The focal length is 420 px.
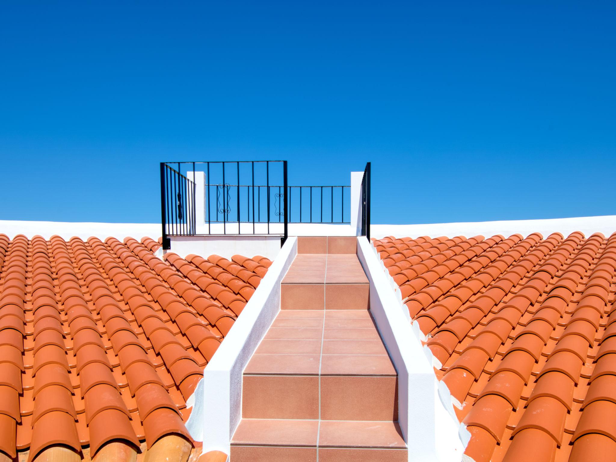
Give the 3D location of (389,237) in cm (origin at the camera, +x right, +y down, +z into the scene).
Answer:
(166, 13, 859)

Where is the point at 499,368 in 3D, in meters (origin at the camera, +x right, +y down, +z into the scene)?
(1.48, 1.06, 3.24)

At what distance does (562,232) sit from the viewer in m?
8.01

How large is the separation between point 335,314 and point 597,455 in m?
2.63

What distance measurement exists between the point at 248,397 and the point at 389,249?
15.2ft

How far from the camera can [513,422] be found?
9.10 feet

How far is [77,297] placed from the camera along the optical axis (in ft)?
16.1

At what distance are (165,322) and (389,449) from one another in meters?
2.78

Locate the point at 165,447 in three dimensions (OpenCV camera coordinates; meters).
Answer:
(-0.85, 1.30, 2.51)

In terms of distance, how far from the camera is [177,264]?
21.1 feet

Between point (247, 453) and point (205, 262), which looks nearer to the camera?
point (247, 453)

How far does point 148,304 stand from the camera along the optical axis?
477 cm

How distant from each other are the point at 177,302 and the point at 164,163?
3086 mm

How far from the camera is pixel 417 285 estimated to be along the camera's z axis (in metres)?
5.34

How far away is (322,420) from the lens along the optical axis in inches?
119

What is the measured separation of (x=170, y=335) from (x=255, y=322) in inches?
37.0

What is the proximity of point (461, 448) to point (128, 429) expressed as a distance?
2062mm

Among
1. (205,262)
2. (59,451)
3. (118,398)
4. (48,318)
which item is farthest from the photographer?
(205,262)

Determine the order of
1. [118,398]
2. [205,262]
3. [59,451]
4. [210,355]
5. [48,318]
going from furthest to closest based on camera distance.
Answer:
[205,262] → [48,318] → [210,355] → [118,398] → [59,451]

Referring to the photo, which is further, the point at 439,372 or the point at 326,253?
the point at 326,253

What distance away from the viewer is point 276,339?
3861 millimetres

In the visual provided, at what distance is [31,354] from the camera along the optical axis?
380 cm

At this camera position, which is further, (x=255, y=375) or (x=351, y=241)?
(x=351, y=241)
